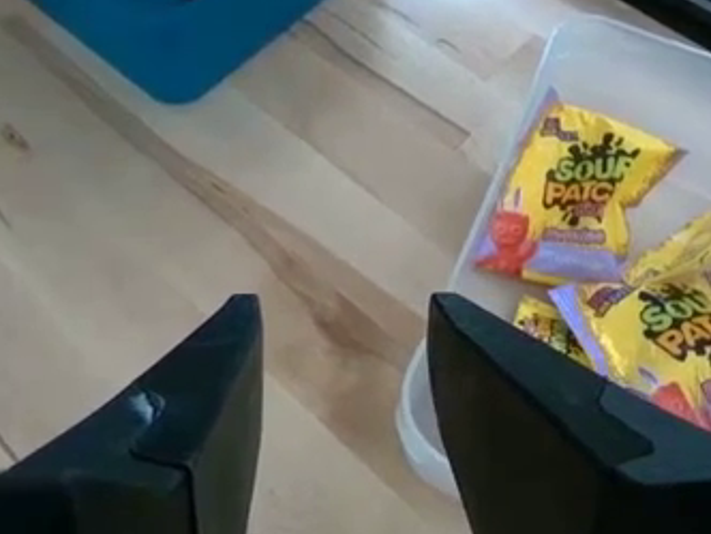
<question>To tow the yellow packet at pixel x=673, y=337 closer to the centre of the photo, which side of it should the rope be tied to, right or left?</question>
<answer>left</answer>
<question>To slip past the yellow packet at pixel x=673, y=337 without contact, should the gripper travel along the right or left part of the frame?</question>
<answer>left</answer>
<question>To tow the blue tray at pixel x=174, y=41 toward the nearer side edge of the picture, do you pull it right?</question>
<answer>no</answer>
